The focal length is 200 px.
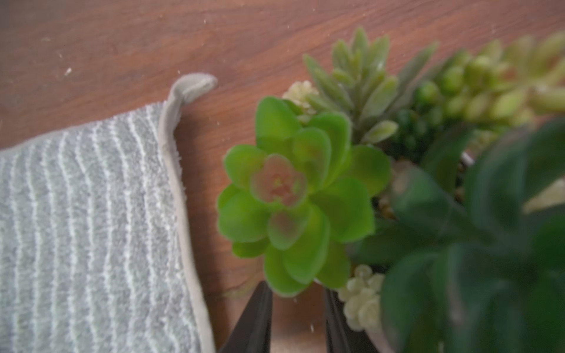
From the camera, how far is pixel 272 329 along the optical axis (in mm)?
111

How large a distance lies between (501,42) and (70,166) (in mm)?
274

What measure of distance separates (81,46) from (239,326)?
235 mm

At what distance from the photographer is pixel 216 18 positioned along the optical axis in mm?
154

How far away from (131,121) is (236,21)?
102 millimetres

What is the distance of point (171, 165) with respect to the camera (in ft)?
0.352

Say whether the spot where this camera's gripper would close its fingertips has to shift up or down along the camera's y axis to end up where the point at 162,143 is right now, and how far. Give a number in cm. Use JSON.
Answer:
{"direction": "up", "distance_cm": 6.8}

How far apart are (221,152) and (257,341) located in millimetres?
99

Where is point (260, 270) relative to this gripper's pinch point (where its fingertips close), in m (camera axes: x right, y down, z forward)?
(-0.017, 0.000, 0.021)

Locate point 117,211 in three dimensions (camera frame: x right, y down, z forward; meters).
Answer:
(-0.096, 0.018, 0.111)

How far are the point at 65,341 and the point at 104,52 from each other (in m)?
0.185

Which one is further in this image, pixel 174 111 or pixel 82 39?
pixel 82 39

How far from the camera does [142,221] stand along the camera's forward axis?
109mm

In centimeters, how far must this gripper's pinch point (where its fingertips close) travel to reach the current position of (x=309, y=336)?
3.5

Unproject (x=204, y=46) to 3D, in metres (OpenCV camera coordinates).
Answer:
(-0.064, -0.093, 0.150)

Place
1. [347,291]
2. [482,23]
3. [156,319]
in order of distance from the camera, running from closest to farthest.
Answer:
[347,291]
[156,319]
[482,23]

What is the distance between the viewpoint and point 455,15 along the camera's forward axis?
13.3 centimetres

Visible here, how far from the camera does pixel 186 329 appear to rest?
0.334 ft

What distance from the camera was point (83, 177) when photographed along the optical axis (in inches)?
4.48

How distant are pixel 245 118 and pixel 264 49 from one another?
2.01 inches

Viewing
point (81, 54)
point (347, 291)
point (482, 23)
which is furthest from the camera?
point (81, 54)

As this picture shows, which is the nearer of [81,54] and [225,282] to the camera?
[225,282]

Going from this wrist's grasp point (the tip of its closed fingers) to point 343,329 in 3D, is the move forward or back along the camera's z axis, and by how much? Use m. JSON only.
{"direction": "back", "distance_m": 0.032}

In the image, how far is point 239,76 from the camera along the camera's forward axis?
0.142m

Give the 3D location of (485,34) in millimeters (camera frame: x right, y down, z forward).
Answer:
(128, -87, 129)

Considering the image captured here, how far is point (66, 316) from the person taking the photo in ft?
0.336
